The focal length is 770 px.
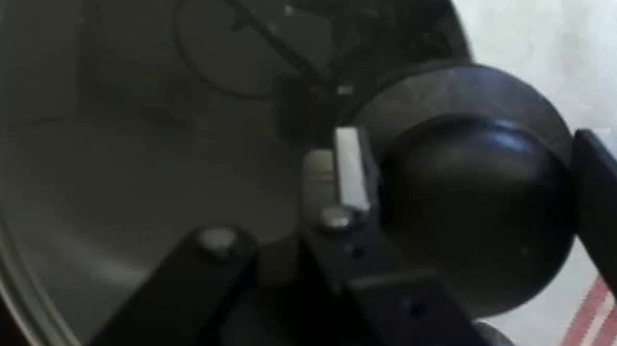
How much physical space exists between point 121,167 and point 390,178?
7.9 centimetres

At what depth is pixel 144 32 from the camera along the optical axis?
0.638 feet

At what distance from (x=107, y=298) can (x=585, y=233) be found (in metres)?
0.12

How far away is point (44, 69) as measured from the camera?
0.20m

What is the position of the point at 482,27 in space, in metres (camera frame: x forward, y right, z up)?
(0.350, 0.080, 0.067)

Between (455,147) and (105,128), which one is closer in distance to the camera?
(455,147)

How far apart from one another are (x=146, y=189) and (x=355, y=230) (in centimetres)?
9.7

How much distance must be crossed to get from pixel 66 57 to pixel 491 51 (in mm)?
215

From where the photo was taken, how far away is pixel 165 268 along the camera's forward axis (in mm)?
114

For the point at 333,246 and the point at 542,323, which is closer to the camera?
the point at 333,246

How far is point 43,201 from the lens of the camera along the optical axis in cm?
20.9

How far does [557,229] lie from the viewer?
0.16 meters

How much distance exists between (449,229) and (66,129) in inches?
4.08

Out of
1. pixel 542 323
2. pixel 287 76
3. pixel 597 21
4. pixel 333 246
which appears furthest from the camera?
pixel 542 323

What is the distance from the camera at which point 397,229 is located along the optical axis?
0.16 m

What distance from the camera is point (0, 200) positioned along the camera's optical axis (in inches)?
8.20

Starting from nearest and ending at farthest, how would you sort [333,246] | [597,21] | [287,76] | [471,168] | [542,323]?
[333,246]
[471,168]
[287,76]
[597,21]
[542,323]

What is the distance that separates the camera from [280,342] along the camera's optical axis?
0.12 m

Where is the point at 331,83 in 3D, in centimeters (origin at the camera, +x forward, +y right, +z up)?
(19.6, 0.6, 2.3)

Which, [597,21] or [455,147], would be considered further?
[597,21]

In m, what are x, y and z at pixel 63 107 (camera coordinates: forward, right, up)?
(0.201, -0.063, 0.017)

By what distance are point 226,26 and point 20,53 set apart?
5.3 cm

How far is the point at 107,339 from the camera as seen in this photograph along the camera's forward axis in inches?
3.92
